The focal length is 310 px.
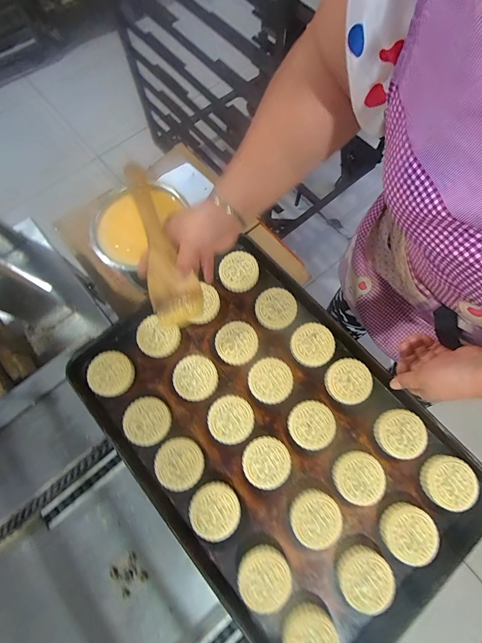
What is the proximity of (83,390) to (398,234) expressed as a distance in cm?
56.6

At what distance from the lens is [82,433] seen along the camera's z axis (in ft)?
1.769

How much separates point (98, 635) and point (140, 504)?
0.581 ft

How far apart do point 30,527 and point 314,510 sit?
1.452 feet

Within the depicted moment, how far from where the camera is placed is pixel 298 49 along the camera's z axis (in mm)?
341

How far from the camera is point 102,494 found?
504mm

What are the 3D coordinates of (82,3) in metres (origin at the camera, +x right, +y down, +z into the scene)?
(-0.985, -1.971, 1.918)

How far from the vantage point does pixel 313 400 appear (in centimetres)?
49.8

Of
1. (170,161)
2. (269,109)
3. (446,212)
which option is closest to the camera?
(446,212)

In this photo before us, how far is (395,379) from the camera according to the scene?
471 millimetres

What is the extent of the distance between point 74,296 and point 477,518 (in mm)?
813

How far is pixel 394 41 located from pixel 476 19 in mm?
67

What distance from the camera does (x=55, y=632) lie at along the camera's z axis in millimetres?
460

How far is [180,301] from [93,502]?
0.361 m

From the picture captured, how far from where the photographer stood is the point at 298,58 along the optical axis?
34.3cm

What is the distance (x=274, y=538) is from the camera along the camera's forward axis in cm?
45.5

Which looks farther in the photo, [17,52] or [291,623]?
[17,52]

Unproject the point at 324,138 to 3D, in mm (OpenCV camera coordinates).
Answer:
(100, -218, 368)

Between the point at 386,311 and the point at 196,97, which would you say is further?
the point at 196,97

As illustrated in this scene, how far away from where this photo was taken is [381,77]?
0.254 metres

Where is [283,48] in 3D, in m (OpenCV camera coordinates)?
(0.077, -0.494, 0.560)

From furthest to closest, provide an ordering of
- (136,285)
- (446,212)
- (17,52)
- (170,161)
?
1. (17,52)
2. (170,161)
3. (136,285)
4. (446,212)

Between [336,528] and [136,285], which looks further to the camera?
[136,285]
